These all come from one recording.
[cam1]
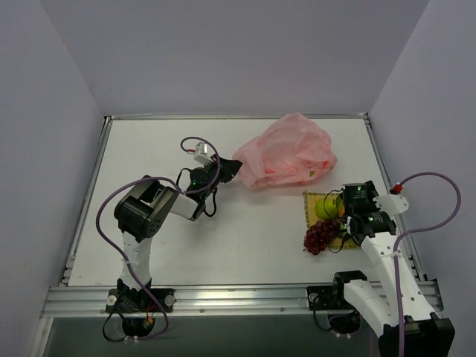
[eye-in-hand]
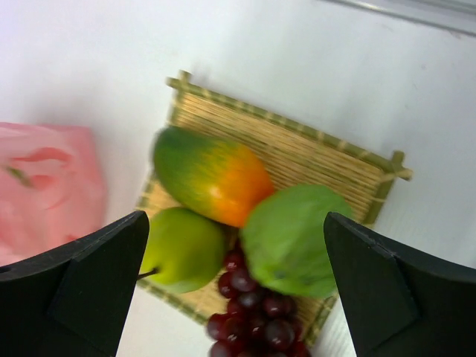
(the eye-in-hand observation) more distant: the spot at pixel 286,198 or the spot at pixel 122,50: spot at pixel 122,50
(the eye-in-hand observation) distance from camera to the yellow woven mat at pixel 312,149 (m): 0.25
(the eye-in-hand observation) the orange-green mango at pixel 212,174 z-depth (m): 0.22
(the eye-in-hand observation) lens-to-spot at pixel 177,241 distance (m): 0.21
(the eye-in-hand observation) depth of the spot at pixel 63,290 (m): 0.08
